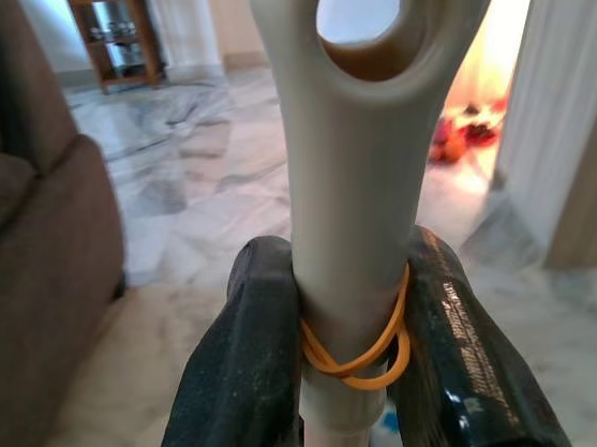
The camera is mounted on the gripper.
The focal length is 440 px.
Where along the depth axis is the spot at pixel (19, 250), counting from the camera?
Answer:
Along the camera's viewing axis, the spot at pixel (19, 250) is 80.2 centimetres out.
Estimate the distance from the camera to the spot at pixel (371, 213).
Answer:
Seen from the camera, the spot at pixel (371, 213) lies at a depth of 6.4 centimetres.
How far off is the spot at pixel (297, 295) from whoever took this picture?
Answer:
In this image, the depth of the spot at pixel (297, 295) is roughly 7.4 centimetres.
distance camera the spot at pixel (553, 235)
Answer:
The distance from the camera to the spot at pixel (553, 235) is 106.3 centimetres.
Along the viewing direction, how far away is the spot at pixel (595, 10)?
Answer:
From the lens, the spot at pixel (595, 10) is about 87.5 centimetres away.
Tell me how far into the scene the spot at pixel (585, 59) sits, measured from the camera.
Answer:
The depth of the spot at pixel (585, 59) is 91.1 centimetres.
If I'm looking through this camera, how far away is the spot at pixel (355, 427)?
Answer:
The photo places the spot at pixel (355, 427) at a depth of 10.1 centimetres.
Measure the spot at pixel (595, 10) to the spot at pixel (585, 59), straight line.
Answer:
In the real scene, the spot at pixel (595, 10) and the spot at pixel (585, 59) are separated by 9.3 centimetres, point to point.
